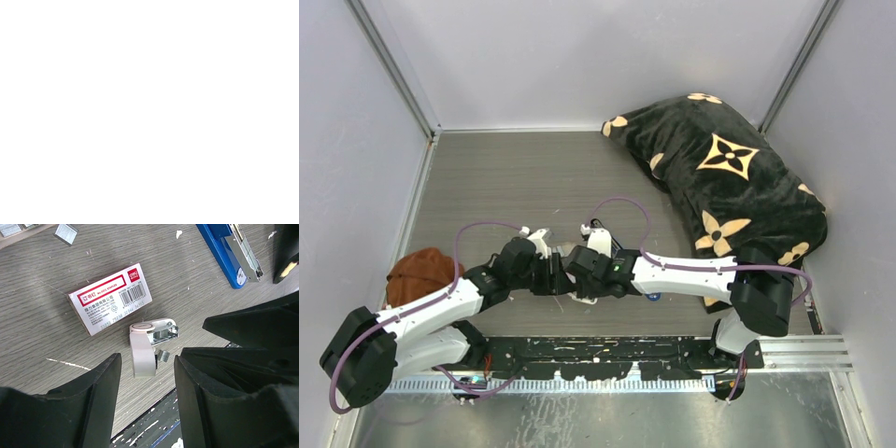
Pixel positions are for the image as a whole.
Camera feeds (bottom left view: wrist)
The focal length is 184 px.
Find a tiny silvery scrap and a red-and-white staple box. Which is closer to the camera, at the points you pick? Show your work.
Tiny silvery scrap: pixel (163, 355), depth ≈ 23.2 cm
Red-and-white staple box: pixel (110, 301), depth ≈ 15.5 cm
Compare the depths: 15.5 < 23.2
Answer: red-and-white staple box
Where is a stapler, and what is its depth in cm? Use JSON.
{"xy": [229, 252], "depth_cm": 24.4}
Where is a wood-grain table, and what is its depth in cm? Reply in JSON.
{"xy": [42, 331], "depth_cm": 14.4}
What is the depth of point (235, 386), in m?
0.124
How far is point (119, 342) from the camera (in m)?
0.190
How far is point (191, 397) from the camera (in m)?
0.079
